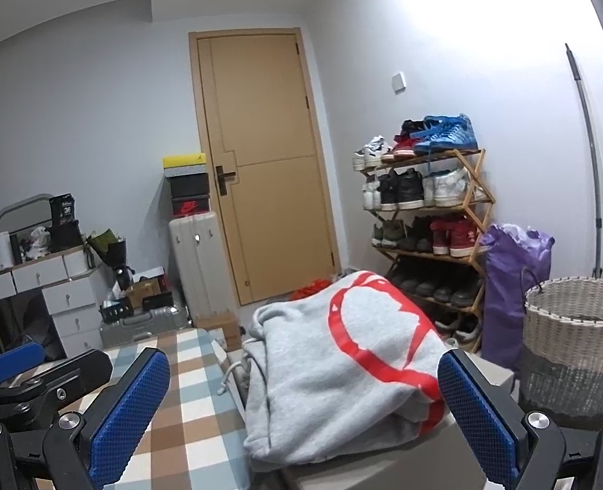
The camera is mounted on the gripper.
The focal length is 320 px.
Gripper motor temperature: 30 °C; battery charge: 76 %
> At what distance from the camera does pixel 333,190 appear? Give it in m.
2.29 meters
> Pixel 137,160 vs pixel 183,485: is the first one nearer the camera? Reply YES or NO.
NO
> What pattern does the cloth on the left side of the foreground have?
A checked pattern in brown, white and blue-grey.
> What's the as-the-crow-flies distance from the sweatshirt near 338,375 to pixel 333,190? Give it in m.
2.07 meters
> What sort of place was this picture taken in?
It looks like a lived-in room in a home, with pale walls and belongings stored around the edges.
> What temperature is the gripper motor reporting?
30 °C
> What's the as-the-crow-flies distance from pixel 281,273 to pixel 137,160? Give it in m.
1.24 meters
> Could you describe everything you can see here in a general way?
A grey garment with a big red design lies in the middle of a cluttered room, next to a checked cloth. Behind it are a closed door, a pale suitcase with boxes stacked on top, and a rack full of shoes. A purple bag and a woven basket stand on the right, while drawers and assorted items fill the left.
